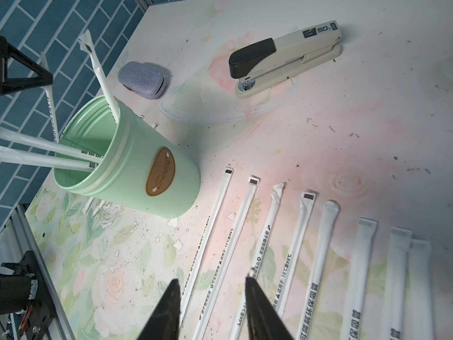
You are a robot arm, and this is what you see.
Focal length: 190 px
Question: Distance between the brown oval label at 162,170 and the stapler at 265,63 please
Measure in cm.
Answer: 20.5

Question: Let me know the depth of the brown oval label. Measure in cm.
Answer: 23.1

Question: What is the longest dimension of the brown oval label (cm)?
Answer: 5.6

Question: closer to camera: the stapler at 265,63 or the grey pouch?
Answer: stapler

